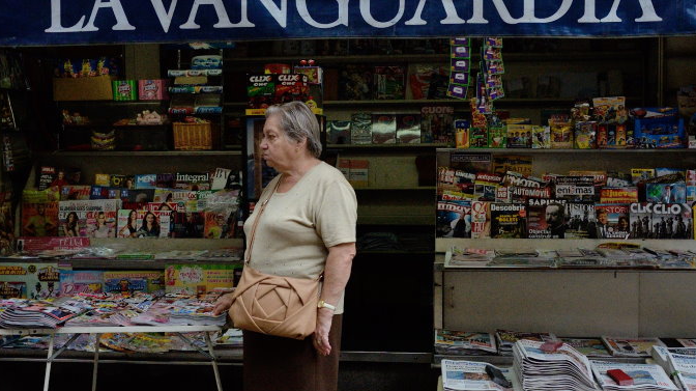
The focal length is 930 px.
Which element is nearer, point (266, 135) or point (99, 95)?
point (266, 135)

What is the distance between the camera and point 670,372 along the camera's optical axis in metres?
4.47

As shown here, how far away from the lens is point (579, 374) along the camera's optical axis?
14.0 ft

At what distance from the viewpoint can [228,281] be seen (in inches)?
223

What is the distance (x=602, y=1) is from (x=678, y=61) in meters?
2.25

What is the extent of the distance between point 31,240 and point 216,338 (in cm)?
174

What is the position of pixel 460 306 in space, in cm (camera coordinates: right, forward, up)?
(65, 533, -64)

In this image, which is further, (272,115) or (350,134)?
(350,134)

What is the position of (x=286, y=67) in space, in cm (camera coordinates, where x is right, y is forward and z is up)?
(-34, 514, 70)

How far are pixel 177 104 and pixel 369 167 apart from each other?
2048mm

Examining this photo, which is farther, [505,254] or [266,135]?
[505,254]

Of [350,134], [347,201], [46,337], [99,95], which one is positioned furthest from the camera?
[350,134]

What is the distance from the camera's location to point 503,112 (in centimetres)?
644

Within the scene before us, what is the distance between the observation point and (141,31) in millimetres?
4149

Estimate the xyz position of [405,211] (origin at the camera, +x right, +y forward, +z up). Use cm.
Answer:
(48, 781, -13)

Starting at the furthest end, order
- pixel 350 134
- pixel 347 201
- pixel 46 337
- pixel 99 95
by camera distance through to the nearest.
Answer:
pixel 350 134
pixel 99 95
pixel 46 337
pixel 347 201

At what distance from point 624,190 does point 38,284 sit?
11.8 ft

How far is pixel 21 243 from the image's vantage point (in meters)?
6.02

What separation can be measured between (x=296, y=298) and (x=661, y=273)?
247 cm

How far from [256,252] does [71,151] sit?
288 centimetres

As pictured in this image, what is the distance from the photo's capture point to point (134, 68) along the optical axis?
6.61 meters

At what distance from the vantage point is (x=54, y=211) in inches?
242

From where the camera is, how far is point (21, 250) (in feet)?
19.7
